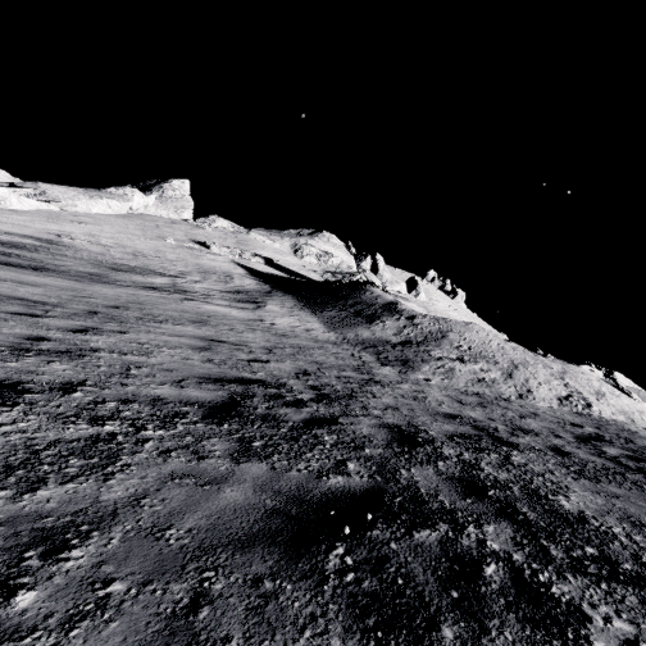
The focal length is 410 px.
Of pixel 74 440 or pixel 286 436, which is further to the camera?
pixel 286 436

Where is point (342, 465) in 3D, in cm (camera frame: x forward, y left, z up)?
(344, -18, -122)

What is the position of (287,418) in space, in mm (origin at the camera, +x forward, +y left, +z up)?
(4830, 402, -1130)

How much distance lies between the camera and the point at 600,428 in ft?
38.3

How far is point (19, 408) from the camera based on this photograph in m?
3.42

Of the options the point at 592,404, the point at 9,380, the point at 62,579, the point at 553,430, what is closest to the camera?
the point at 62,579

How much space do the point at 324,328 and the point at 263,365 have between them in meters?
11.1

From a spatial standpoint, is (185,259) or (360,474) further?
(185,259)

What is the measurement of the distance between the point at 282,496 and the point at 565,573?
1.71 m

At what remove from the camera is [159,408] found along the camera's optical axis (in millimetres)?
4220

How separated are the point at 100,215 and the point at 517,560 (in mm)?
40229

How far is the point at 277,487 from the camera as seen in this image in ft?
9.15

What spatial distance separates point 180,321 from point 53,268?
831cm

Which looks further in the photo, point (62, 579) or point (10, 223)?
point (10, 223)

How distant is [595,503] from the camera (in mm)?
3635

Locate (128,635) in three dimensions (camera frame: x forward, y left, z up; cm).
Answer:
(139, 65, -105)

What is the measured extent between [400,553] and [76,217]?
3699 centimetres

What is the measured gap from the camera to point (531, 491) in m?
3.56

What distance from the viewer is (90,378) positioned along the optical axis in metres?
4.65

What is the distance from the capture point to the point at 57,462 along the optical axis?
2688 mm

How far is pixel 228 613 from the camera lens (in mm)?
1553

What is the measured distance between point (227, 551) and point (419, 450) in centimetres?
280

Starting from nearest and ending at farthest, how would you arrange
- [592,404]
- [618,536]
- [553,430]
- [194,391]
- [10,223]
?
[618,536] → [194,391] → [553,430] → [592,404] → [10,223]
